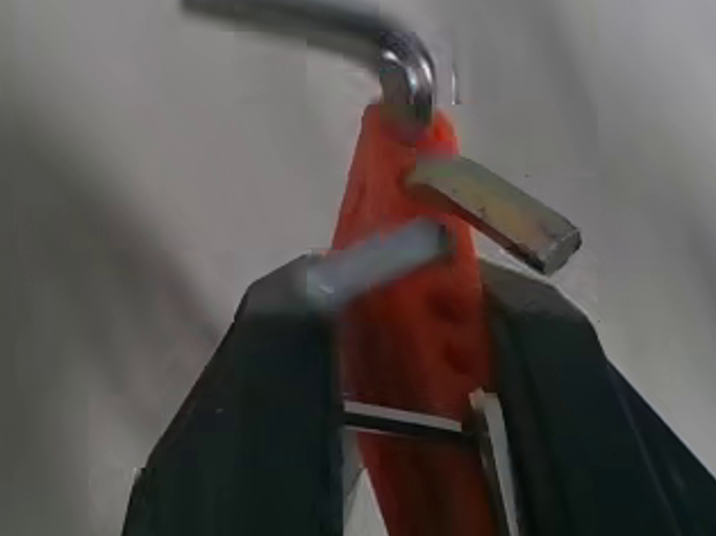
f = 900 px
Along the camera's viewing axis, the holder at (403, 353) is 86 millimetres out.
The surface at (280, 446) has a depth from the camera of 68 millimetres.
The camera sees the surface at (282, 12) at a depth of 102 millimetres.
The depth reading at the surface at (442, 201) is 91 millimetres.
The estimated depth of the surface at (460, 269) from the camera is 88 millimetres.
